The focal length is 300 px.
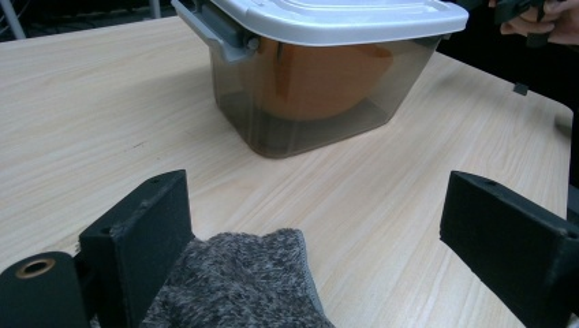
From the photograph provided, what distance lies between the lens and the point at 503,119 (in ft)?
1.40

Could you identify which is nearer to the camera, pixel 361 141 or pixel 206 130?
pixel 206 130

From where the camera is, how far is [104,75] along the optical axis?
34.0 cm

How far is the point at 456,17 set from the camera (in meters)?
0.26

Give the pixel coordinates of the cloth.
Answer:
(239, 287)

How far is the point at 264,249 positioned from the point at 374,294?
8.4cm

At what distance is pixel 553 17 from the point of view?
0.36m

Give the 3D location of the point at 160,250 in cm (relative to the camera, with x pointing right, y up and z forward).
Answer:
(-3.3, -2.2, 7.5)

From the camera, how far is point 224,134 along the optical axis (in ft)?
0.99

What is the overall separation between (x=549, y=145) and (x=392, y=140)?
0.773 ft

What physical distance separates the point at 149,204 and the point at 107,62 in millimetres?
373

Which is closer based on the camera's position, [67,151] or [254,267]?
[254,267]

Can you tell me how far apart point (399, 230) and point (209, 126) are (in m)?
0.21

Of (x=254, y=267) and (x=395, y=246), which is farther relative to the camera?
(x=395, y=246)

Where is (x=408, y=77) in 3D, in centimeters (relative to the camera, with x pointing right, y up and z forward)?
(12.6, 9.1, 31.1)

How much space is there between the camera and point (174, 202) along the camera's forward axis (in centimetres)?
8.2

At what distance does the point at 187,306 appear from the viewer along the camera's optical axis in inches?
5.66

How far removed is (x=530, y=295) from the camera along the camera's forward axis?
0.07 meters
